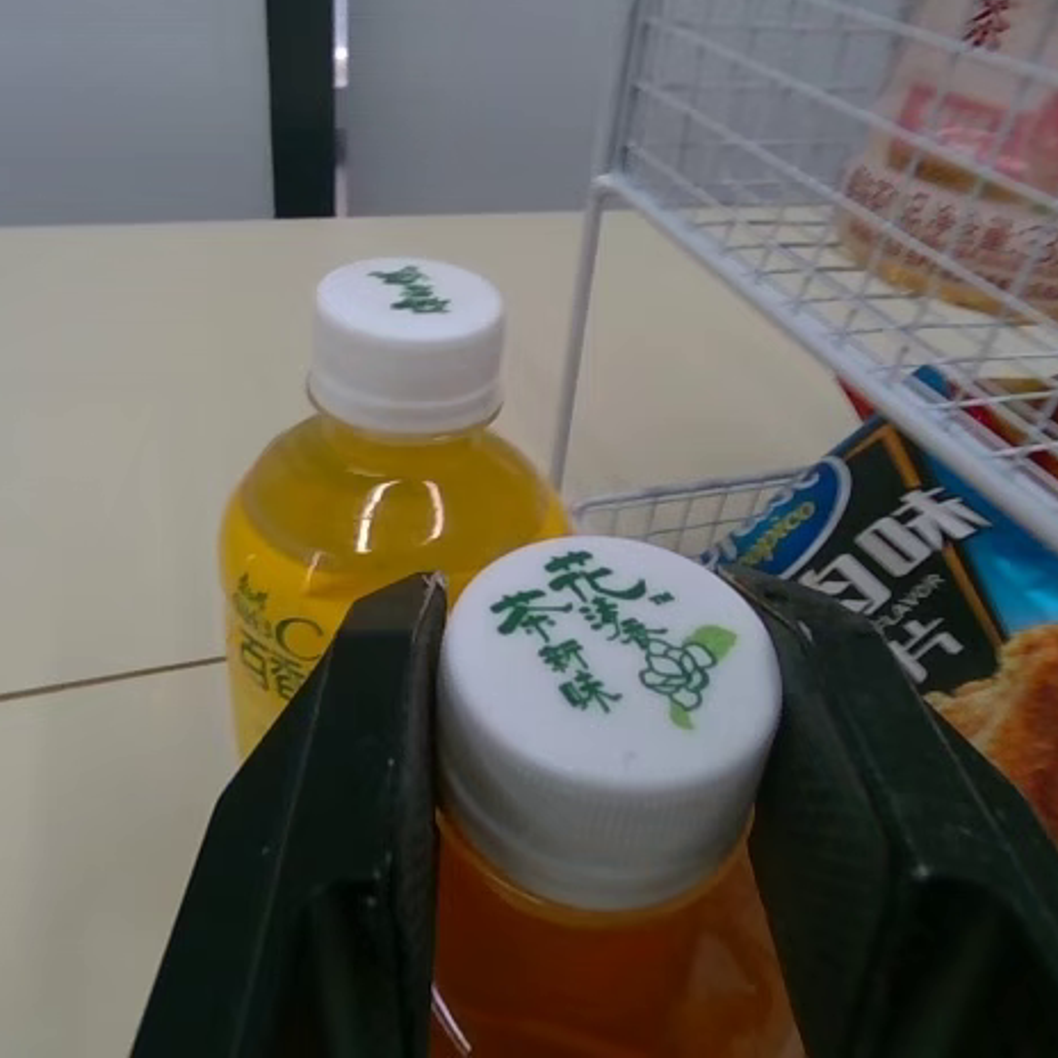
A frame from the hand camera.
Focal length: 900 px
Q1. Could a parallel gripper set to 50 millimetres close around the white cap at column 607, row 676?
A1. Yes

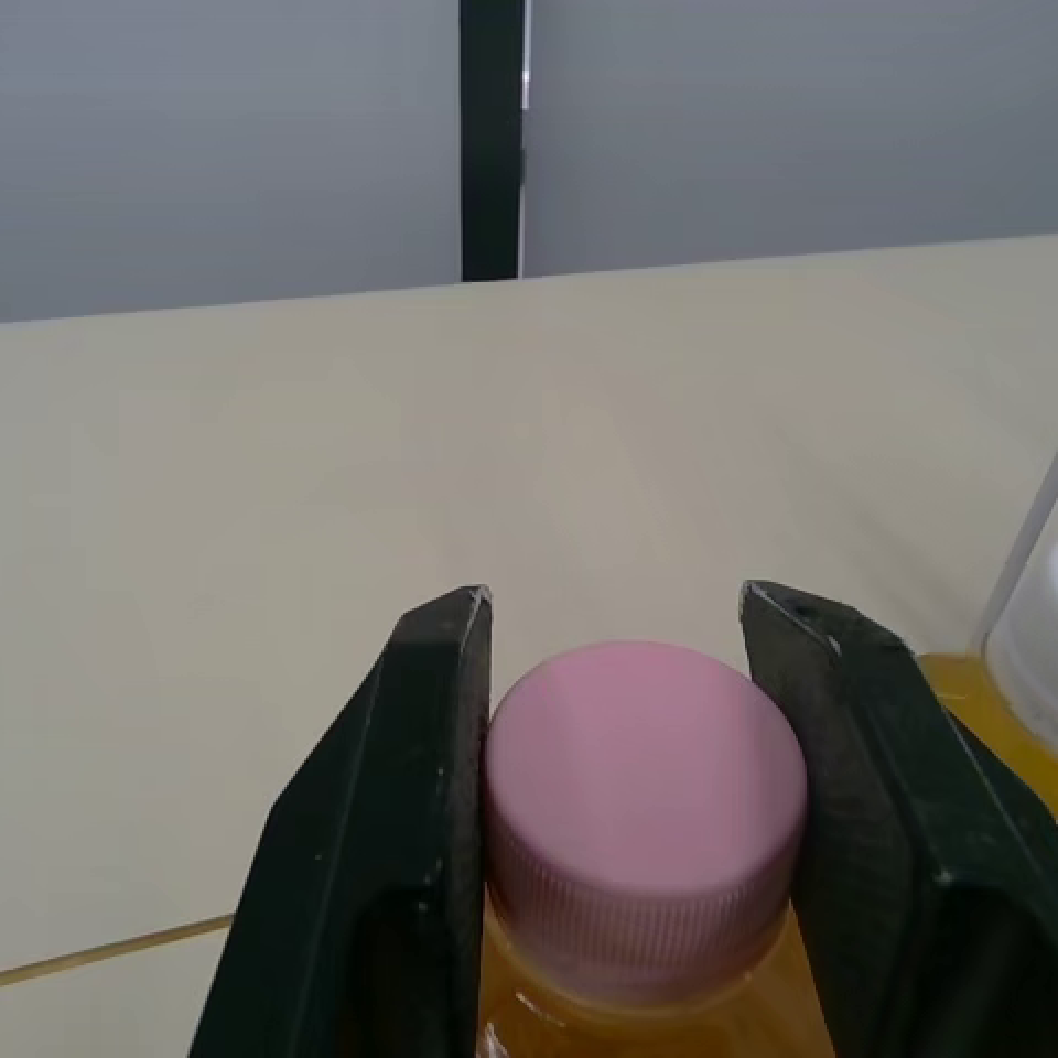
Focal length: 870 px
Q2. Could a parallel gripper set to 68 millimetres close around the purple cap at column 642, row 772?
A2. Yes

